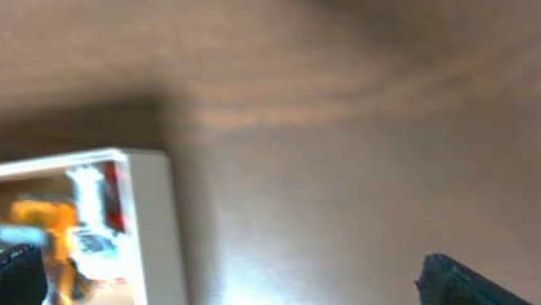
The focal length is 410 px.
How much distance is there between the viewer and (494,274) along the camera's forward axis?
1.126 ft

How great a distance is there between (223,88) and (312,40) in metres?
0.088

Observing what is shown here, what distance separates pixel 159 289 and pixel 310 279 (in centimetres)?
12.9

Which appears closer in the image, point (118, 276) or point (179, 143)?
point (118, 276)

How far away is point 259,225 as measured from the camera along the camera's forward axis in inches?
13.73

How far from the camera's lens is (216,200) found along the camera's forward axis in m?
0.350

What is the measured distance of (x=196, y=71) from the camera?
0.354 meters

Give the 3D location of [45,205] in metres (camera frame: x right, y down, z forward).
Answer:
(-0.182, 0.043, 0.312)

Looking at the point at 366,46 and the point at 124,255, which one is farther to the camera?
the point at 366,46

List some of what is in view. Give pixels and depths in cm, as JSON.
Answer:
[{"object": "container", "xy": [155, 248], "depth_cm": 28.3}]

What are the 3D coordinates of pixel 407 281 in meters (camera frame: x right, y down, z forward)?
(0.110, 0.104, 0.345)

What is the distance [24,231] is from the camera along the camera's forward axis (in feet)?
0.929

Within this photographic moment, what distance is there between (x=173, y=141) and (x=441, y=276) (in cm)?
29.1

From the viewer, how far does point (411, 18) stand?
350 millimetres

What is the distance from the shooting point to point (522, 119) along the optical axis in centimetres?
34.6

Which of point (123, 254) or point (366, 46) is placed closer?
point (123, 254)

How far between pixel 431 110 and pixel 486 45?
7.0cm

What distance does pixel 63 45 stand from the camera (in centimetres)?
35.7
